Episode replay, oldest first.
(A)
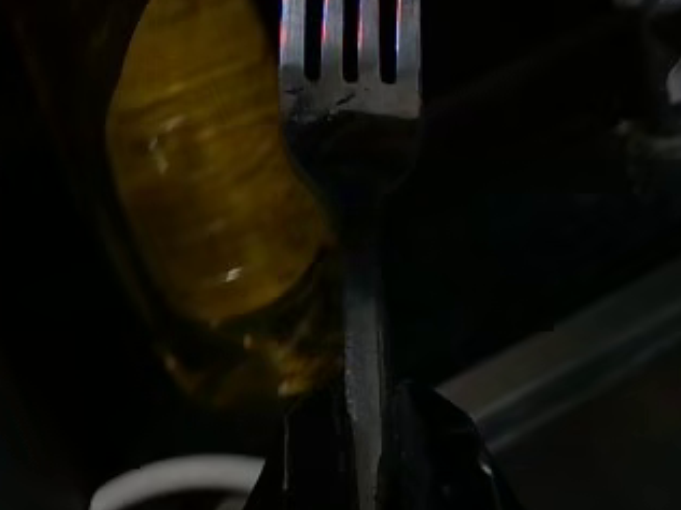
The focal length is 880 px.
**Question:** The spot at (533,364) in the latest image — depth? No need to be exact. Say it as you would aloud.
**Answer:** thirty-three centimetres

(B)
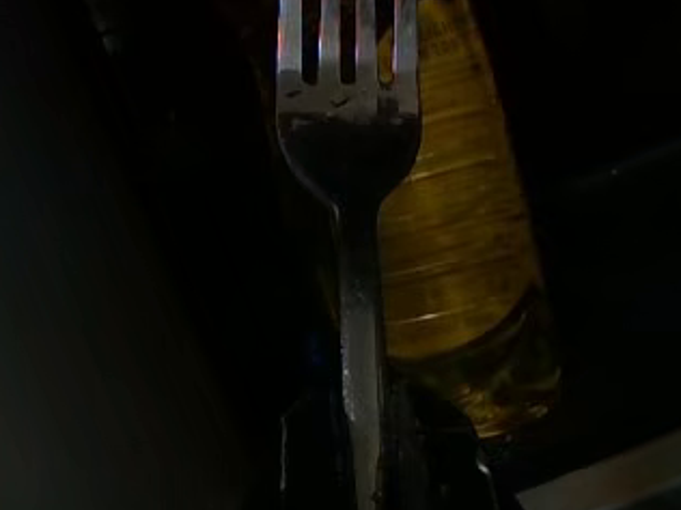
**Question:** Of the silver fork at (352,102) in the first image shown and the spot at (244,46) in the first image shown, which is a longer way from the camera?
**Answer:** the spot at (244,46) in the first image shown

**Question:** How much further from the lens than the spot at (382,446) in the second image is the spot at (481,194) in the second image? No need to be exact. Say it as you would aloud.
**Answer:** twenty-two centimetres

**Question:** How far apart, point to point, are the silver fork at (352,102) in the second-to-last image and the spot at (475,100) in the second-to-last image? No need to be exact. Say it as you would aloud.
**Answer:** twenty-nine centimetres

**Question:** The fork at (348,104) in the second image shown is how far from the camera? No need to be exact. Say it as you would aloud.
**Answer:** twelve centimetres

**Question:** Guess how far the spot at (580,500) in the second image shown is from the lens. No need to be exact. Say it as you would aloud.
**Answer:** thirty-one centimetres

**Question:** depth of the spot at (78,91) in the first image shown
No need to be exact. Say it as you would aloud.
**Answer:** twenty-eight centimetres

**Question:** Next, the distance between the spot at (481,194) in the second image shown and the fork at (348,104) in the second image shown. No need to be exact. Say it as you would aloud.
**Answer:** twenty centimetres

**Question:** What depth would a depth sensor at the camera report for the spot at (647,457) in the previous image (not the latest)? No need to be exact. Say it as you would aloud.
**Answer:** thirty-four centimetres

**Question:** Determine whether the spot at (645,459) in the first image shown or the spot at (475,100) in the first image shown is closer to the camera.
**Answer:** the spot at (645,459) in the first image shown

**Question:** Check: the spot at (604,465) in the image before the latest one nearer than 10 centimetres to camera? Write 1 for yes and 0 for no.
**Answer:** 0

